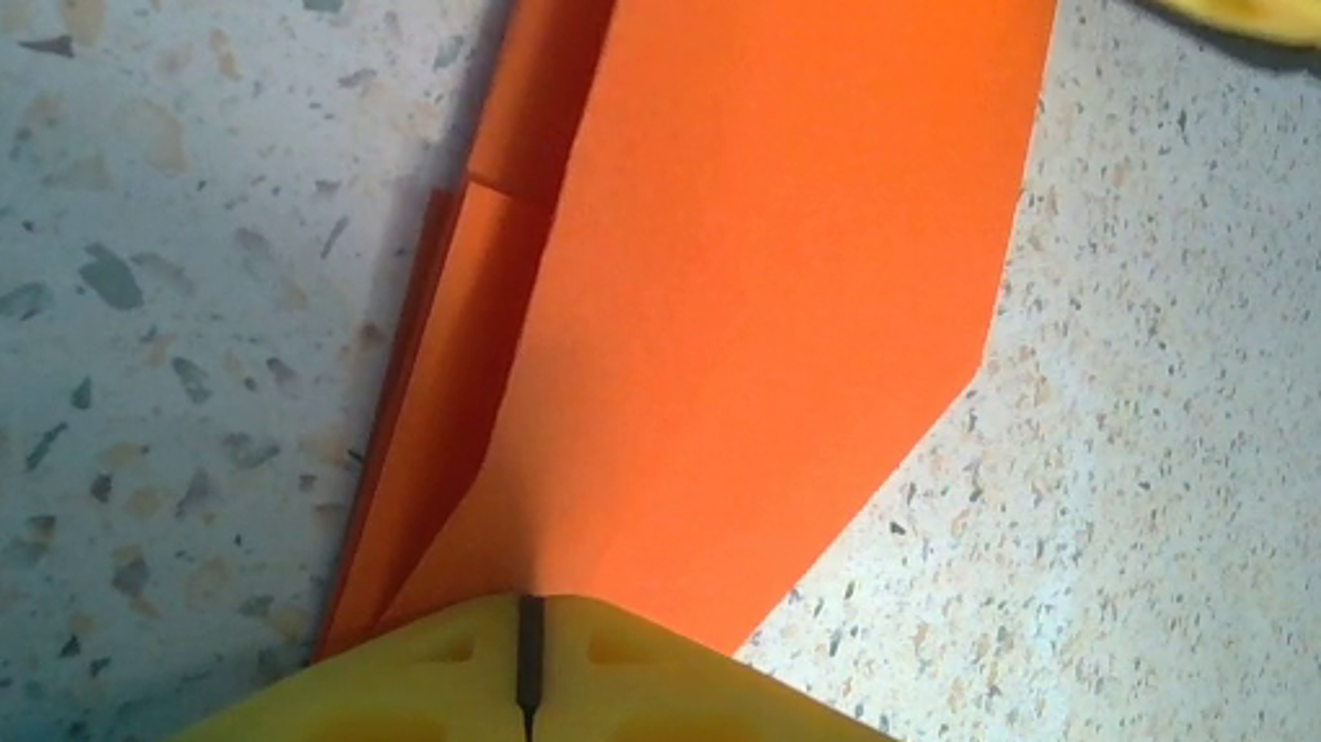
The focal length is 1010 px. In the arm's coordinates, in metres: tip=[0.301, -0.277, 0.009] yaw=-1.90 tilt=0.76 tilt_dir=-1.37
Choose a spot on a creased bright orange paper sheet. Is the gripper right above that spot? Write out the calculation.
Creased bright orange paper sheet: pixel (766, 285)
Where the gripper would land: (508, 639)
Gap right in the picture ~ 0.032 m
Gap up in the picture ~ 0.032 m
Picture right, in the arm's axes = (cos(yaw), sin(yaw)) = (cos(-1.90), sin(-1.90)) = (-0.323, -0.946)
Picture up, in the arm's axes = (-sin(yaw), cos(yaw)) = (0.946, -0.323)
Move = gap right * picture right + gap up * picture up = 0.032 * (-0.323, -0.946) + 0.032 * (0.946, -0.323) = (0.020, -0.041) m
New position = tip + move = (0.301, -0.277) + (0.020, -0.041) = (0.321, -0.318) m
Length of the move = sqrt(0.020**2 + (-0.041)**2) = 0.046 m
Lined up (within 0.02 m)? 0.046 >= 0.02, so no
